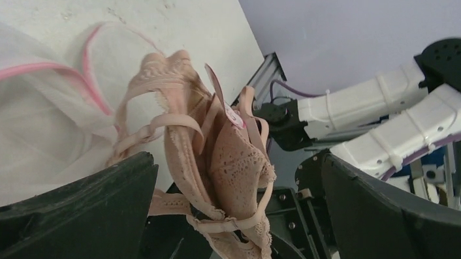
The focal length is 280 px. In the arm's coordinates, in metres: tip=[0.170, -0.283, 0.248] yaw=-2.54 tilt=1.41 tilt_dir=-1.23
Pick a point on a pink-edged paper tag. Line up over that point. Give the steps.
Pink-edged paper tag: pixel (231, 115)
Spot straight below the gripper: (35, 190)
Gap right in the image: about 0.030 m
Gap up in the image: about 0.041 m
Image right, in the arm's axes = (cos(yaw), sin(yaw)) = (cos(-2.54), sin(-2.54)) = (-0.824, -0.566)
Image up, in the arm's axes = (-sin(yaw), cos(yaw)) = (0.566, -0.824)
Move = gap right * image right + gap up * image up = 0.030 * (-0.824, -0.566) + 0.041 * (0.566, -0.824) = (-0.002, -0.051) m
Goal = tip + move = (0.170, -0.283) + (-0.002, -0.051) = (0.168, -0.334) m
Distance to move = sqrt((-0.002)^2 + (-0.051)^2) = 0.051 m
Lined up already (within 0.02 m)? 0.051 >= 0.02, so no
